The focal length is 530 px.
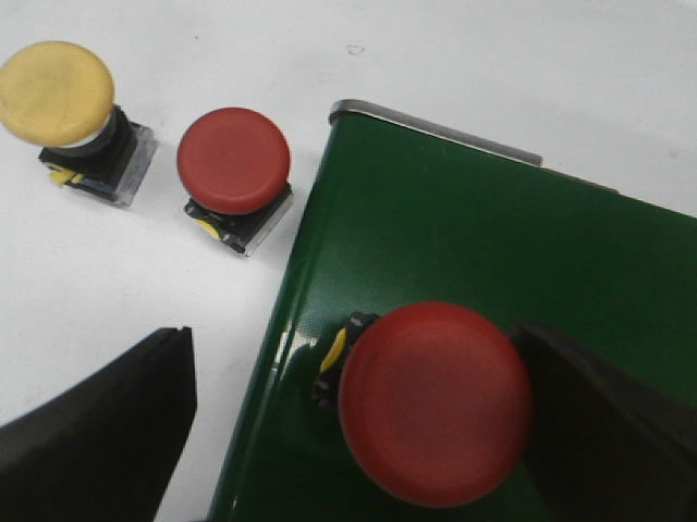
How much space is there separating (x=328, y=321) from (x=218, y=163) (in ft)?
0.215

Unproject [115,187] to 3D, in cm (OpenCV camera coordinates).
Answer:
(-9.9, -2.1, 22.8)

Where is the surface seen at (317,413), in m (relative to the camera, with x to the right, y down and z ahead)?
(-0.010, 0.057, 0.173)

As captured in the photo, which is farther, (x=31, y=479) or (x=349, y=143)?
(x=349, y=143)

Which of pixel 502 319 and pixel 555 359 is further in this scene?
pixel 502 319

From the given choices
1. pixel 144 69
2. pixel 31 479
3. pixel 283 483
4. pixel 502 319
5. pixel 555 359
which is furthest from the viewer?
pixel 144 69

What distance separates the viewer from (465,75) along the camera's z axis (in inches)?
11.34

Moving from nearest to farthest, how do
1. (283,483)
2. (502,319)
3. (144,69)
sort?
1. (283,483)
2. (502,319)
3. (144,69)

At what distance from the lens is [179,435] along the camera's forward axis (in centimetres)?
10.5

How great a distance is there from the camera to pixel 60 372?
231 mm

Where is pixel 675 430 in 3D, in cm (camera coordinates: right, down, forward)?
(4.3, 2.6, 7.1)

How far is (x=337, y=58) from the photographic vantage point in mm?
281

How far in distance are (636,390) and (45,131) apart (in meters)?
0.183

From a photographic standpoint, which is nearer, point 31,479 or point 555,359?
point 31,479

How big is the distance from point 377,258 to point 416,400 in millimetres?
90

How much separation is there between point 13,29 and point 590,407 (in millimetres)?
300

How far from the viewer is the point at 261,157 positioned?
185mm

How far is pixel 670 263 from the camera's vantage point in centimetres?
20.0

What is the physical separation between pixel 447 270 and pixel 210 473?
13.4 centimetres

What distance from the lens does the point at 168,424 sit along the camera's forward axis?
0.100 meters

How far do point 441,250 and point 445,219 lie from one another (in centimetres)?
1.2

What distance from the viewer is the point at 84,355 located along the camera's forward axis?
233 mm

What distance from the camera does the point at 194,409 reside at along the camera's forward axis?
115mm
